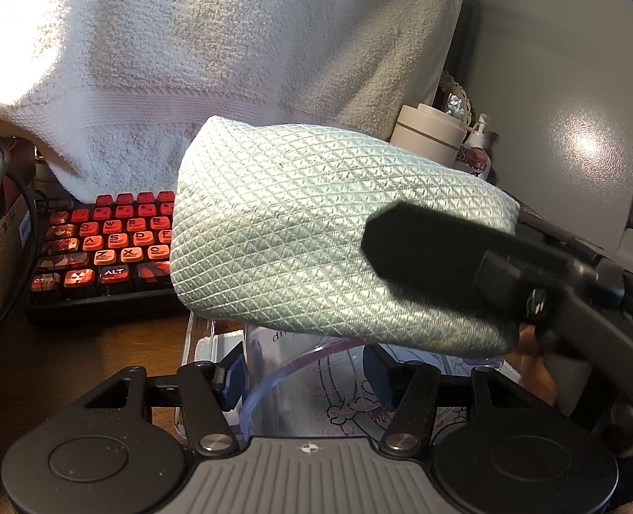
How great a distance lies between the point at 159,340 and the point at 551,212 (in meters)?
0.560

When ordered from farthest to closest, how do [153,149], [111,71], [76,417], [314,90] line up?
[314,90] → [153,149] → [111,71] → [76,417]

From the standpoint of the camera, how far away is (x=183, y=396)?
0.070m

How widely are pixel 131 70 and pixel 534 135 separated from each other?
0.561 meters

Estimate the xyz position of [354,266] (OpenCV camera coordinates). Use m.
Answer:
(0.010, 0.003, 0.079)

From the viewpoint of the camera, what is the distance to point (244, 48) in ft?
0.731

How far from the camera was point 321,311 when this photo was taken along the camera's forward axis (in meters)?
0.081

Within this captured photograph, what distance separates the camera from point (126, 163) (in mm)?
224

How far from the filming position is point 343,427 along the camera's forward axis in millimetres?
131

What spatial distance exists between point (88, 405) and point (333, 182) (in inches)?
3.59

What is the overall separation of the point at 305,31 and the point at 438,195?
269 mm

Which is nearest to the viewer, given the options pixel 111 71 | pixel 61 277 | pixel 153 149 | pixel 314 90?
pixel 61 277

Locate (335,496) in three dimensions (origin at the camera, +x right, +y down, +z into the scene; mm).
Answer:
(4, 42, 43)

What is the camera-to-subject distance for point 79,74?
0.150m

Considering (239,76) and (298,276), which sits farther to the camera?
(239,76)

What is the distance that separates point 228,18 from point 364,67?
17.3 centimetres

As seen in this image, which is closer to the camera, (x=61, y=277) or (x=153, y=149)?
(x=61, y=277)

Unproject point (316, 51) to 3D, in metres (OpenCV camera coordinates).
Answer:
(0.001, -0.212, 0.269)

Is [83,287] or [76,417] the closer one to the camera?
[76,417]

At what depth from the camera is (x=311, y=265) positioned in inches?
3.18

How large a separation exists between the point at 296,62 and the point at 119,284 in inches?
10.06

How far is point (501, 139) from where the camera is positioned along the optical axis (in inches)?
17.84

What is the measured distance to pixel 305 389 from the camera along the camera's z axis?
142mm
